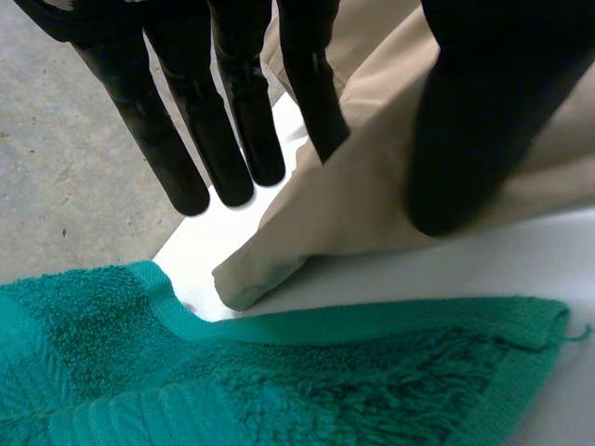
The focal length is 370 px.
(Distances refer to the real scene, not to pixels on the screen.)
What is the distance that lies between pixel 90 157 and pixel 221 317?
353mm

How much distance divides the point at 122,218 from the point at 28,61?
204mm

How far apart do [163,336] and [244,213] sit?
139 millimetres

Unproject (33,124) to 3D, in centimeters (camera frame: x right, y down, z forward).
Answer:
(-30.3, -11.7, 41.4)

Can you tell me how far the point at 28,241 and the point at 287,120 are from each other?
0.323m

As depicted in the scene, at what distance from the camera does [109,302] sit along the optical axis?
7.21 inches

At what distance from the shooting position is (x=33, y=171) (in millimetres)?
411

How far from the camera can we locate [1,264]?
0.392m

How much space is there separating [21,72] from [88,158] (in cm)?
11.4

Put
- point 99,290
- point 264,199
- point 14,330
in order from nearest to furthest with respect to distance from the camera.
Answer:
point 14,330 < point 99,290 < point 264,199

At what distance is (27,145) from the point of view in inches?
16.13

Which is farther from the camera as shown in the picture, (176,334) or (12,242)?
(12,242)

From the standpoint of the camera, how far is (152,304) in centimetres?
19.2

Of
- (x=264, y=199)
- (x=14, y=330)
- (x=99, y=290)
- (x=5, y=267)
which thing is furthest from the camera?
(x=5, y=267)

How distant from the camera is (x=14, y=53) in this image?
1.338 ft

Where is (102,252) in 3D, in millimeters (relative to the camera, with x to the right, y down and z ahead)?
(-240, 32, 445)

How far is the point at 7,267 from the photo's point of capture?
395 mm

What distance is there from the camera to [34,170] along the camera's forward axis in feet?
1.353

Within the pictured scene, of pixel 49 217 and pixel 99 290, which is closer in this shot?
pixel 99 290

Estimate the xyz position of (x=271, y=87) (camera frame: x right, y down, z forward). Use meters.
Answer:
(-0.044, -0.224, 0.588)

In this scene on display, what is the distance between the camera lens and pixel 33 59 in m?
0.417

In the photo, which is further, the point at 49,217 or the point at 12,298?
the point at 49,217

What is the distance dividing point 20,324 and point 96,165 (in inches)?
13.23
